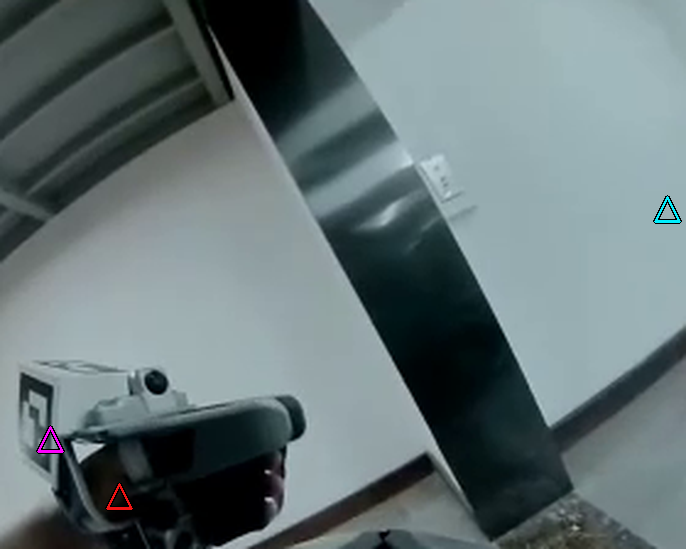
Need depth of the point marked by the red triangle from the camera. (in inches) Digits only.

6.7

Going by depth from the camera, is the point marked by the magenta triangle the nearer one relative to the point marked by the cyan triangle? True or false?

true

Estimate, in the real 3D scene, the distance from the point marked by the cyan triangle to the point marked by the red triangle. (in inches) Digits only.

106.2

